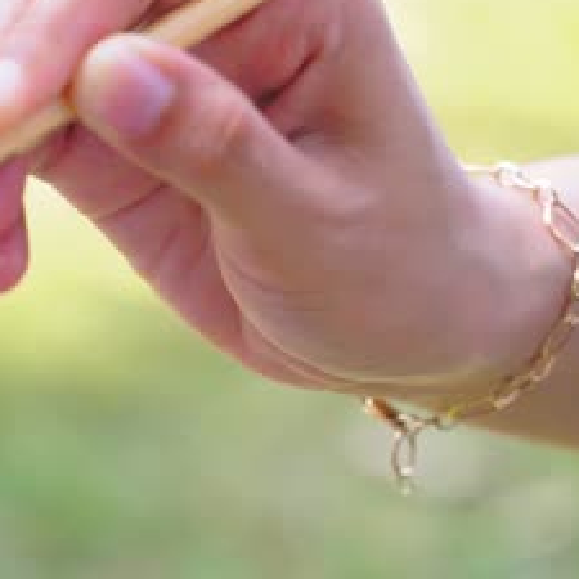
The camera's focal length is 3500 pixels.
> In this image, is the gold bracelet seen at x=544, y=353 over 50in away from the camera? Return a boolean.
False
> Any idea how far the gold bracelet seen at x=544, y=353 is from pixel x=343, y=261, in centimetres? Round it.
About 9cm.
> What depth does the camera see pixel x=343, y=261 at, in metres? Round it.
About 0.68m.
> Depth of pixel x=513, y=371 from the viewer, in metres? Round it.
It's 0.75m away.
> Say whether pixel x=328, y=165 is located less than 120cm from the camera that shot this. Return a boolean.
True
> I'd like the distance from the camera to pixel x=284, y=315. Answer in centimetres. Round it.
Maybe 70cm.
